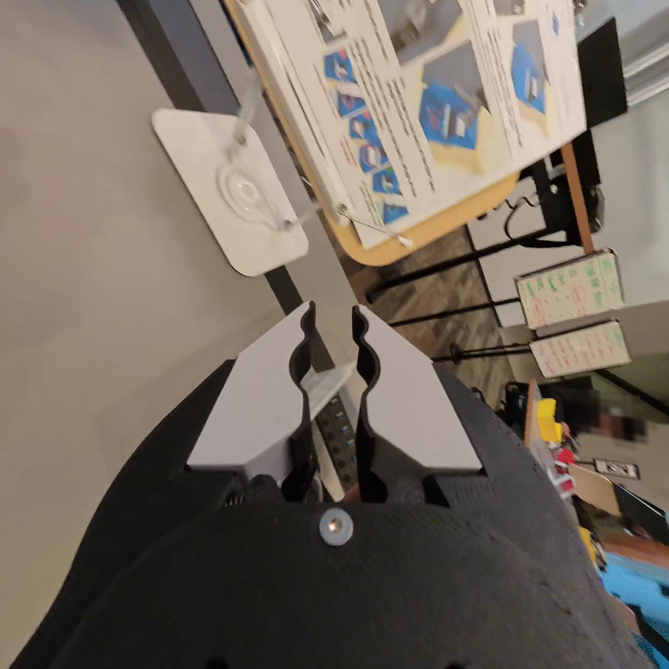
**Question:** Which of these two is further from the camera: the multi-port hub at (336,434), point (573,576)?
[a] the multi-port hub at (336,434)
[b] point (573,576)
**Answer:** [a] the multi-port hub at (336,434)

